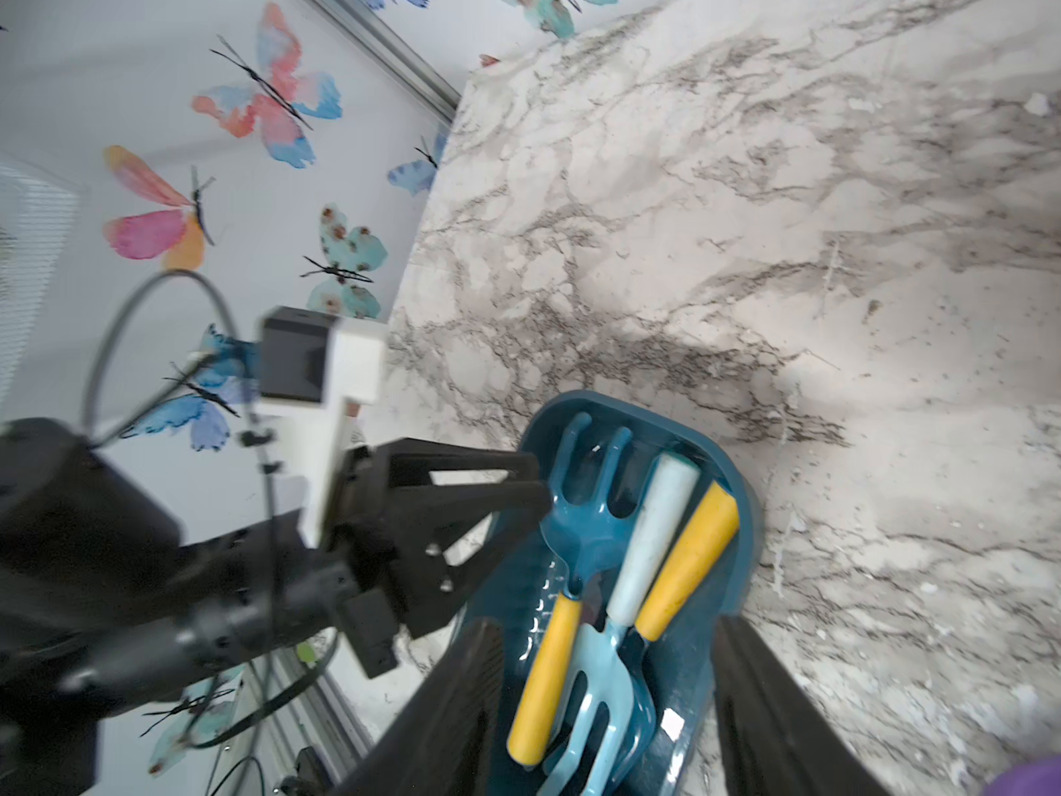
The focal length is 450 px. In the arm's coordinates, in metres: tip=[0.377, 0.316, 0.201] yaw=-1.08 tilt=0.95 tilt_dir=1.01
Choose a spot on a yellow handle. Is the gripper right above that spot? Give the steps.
Yellow handle: pixel (716, 518)
Going straight down, the gripper lands at: (802, 597)
Gap right in the picture ≈ -0.027 m
Gap up in the picture ≈ 0.037 m
Picture right, in the arm's axes = (cos(yaw), sin(yaw)) = (cos(-1.08), sin(-1.08)) = (0.471, -0.882)
Picture up, in the arm's axes = (-sin(yaw), cos(yaw)) = (0.882, 0.471)
Move = gap right × picture right + gap up × picture up = -0.027 × (0.471, -0.882) + 0.037 × (0.882, 0.471) = (0.020, 0.041) m
New position = tip + move = (0.377, 0.316) + (0.020, 0.041) = (0.397, 0.357) m
Length of the move = √(0.020² + 0.041²) = 0.046 m
Lined up (within 0.02 m)? 0.046 ≥ 0.02, so no
